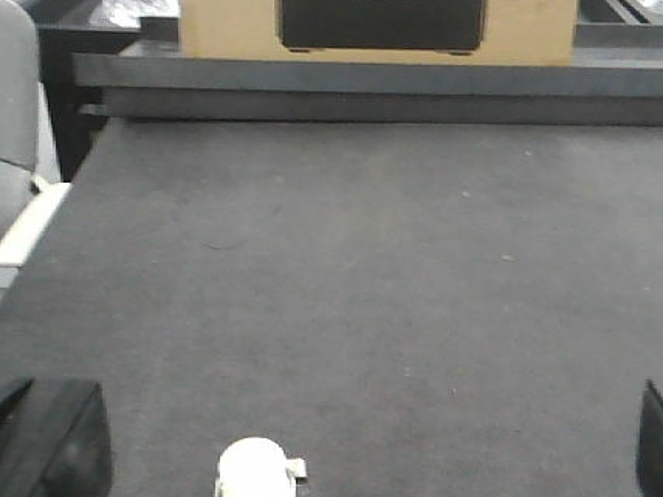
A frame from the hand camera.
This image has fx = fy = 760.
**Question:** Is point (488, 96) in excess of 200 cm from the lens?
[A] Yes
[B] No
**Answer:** B

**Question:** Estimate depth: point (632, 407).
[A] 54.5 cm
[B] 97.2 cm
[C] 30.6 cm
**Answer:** A

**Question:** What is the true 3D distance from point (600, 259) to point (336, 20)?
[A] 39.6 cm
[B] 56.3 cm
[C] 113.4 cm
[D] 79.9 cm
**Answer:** A

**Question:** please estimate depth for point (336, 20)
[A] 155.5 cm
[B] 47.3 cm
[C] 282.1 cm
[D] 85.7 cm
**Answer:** D

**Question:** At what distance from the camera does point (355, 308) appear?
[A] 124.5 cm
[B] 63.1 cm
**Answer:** B

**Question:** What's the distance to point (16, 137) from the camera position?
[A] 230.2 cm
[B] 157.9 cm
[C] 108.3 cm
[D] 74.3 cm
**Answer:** C

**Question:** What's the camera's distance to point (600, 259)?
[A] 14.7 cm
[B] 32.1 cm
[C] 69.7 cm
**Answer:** C

